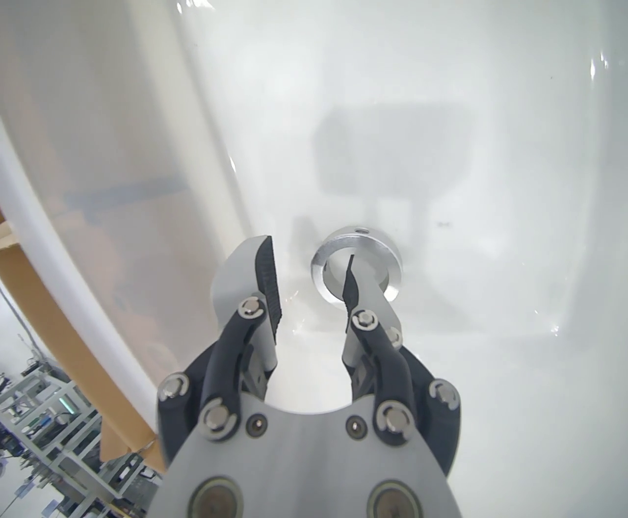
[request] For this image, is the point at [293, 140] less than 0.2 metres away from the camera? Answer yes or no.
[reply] yes
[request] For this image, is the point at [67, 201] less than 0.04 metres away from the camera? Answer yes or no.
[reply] no
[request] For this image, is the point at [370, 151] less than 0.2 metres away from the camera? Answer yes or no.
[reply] yes
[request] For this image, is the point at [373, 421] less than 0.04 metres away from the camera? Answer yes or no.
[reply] no
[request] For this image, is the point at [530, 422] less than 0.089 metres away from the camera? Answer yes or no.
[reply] no
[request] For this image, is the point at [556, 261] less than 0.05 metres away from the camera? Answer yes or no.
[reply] no
